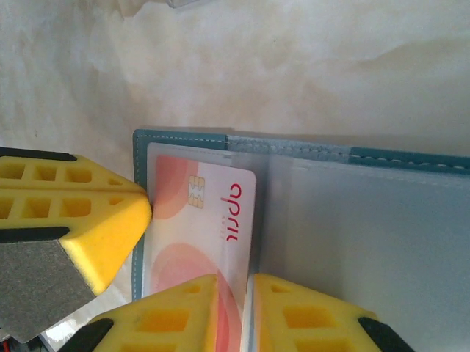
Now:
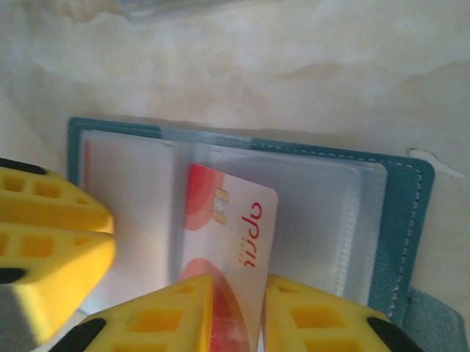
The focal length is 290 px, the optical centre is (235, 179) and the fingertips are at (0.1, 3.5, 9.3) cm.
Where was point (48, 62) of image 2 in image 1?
[100, 62]
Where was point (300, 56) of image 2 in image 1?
[386, 33]
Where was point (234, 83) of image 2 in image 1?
[294, 78]
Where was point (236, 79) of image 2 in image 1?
[296, 72]
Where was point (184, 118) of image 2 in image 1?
[235, 123]
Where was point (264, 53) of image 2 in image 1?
[334, 34]
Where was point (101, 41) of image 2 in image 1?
[147, 35]
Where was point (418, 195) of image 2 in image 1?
out of view
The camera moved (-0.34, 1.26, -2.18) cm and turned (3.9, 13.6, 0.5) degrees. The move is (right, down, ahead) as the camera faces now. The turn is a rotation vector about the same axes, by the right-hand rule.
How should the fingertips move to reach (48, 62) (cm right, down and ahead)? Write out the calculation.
Same point in image 1: (100, 62)
Lens distortion: small
Corrected for the turn = (100, 62) rotated by (-3.9, -13.6, -0.5) degrees = (8, 70)
Disparity in x = 8 - 48 = -40 px
Pixels from centre = 8 - 235 = -227 px
Depth = (focal length * move right - pixels from centre * move ahead) / disparity = (290 * (-0.34) - (-227) * (-2.18)) / (-40) = (-98.6 - 494.86) / (-40) = -593.46 / (-40) = 14.8 cm
Right of the camera ~ -9.7 cm
Down from the camera ~ -6.0 cm
From the fingertips = (right, down, depth) - fingertips = (-9.7, -6.0, 14.8) - (0.1, 3.5, 9.3) = (-9.8, -9.5, 5.5) cm
Between the fingers? no
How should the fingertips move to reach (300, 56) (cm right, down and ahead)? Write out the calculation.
Same point in image 1: (386, 33)
Lens distortion: small
Corrected for the turn = (386, 33) rotated by (-3.9, -13.6, -0.5) degrees = (303, 67)
Disparity in y = 67 - 56 = 11 px
Pixels from centre = 67 - 179 = -112 px
Depth = (focal length * move down - pixels from centre * move ahead) / disparity = (290 * 1.26 - (-112) * (-2.18)) / 11 = (365.4 - 244.16) / 11 = 121.24 / 11 = 11.0 cm
Right of the camera = (x - centre x) * depth / focal length = (300 - 235) * 11.0 / 290 = 2.5 cm
Down from the camera = (y - centre y) * depth / focal length = (56 - 179) * 11.0 / 290 = -4.7 cm
From the fingertips = (right, down, depth) - fingertips = (2.5, -4.7, 11.0) - (0.1, 3.5, 9.3) = (2.4, -8.2, 1.7) cm
Between the fingers? no
